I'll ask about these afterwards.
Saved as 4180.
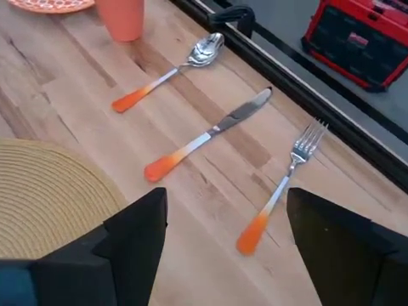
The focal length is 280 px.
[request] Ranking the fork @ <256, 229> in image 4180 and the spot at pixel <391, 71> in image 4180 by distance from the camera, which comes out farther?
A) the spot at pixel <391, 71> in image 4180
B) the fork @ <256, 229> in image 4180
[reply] A
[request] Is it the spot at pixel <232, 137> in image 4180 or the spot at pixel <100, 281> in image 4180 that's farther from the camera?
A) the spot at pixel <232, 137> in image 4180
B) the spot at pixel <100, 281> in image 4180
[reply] A
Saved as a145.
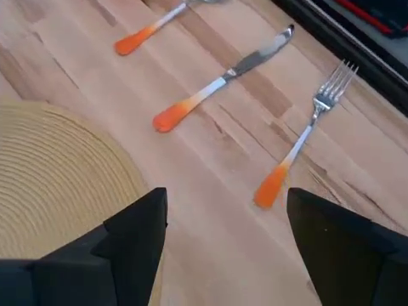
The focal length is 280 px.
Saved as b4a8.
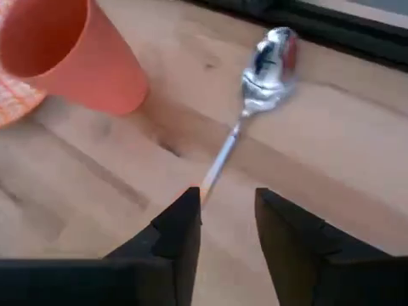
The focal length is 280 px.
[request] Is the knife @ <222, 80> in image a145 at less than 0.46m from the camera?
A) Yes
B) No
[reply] A
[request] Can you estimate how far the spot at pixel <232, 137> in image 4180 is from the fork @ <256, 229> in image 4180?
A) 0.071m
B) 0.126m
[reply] B
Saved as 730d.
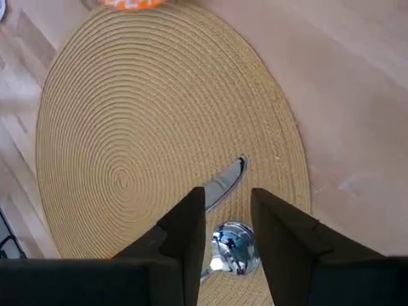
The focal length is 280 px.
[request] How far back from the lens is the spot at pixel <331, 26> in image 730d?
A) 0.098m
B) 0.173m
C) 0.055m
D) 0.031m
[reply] B
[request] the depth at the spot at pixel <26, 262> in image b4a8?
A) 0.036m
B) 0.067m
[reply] A
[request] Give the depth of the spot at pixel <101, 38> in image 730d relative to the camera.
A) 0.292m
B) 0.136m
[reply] A
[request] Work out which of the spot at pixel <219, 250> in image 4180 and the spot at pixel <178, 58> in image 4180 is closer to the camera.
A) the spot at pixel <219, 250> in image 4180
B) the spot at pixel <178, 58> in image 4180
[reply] A
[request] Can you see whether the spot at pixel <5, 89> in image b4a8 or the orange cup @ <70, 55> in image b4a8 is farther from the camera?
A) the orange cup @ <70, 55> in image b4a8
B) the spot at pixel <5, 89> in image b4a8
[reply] B
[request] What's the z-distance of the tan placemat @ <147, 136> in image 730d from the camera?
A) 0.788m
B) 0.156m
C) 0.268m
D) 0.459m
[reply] C
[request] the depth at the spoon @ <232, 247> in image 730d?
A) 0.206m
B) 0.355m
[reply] A
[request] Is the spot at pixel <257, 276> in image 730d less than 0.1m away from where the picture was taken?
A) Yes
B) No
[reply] B
